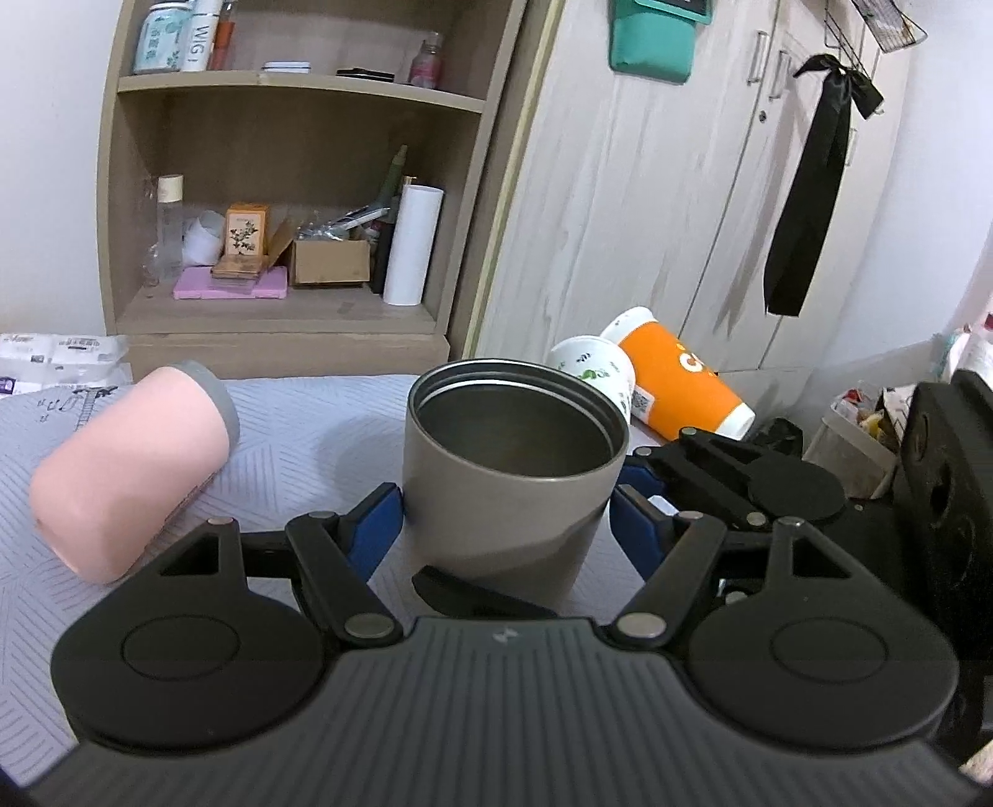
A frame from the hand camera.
To fit around the taupe metal cup at (512,449), the fingers should spread 6.0 centimetres.
The range from the camera to the taupe metal cup at (512,449) is 16.8 centimetres.
